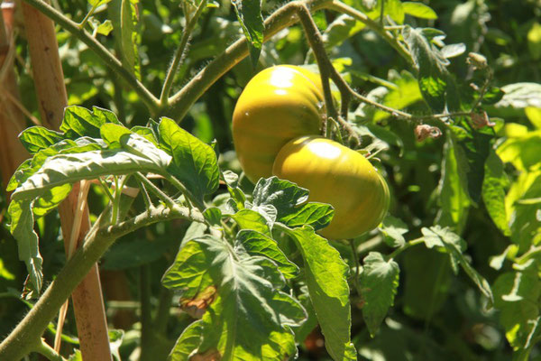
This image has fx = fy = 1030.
[request] What's the z-distance of the unripe tomato near (274, 115) from the camera? Answer in metres. Number only.
[reply] 0.702
[request] What does the green leaf near (87, 169) measure lengthwise? Answer in metres. Number only.
[reply] 0.084
[request] Distance of the green leaf near (87, 169) from the lens? Answer in metres. Number only.
[reply] 0.545
[request] In the real world, how wide is the unripe tomato near (274, 115)? Answer in metres. Number only.
[reply] 0.060
[request] The tomato pair — how long is it? Answer in metres. Number only.
[reply] 0.130
[request] How wide is the tomato pair, so I know how far to open the claw? Answer in metres. Number only.
[reply] 0.065
